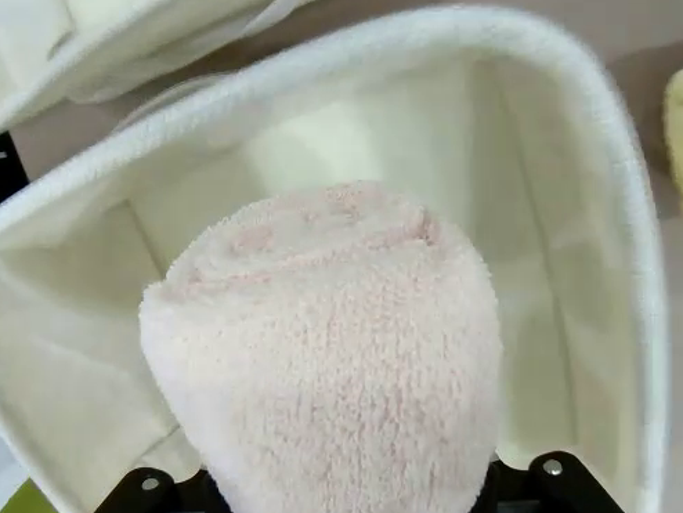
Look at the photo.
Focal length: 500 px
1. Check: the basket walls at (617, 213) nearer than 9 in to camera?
yes
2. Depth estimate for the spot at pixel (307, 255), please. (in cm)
9.3 cm
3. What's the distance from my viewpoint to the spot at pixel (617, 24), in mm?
182 mm
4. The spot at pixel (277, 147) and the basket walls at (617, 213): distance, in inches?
6.7 in
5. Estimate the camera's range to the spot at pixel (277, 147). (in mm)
232 mm
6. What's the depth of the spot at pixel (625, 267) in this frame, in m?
0.095 m
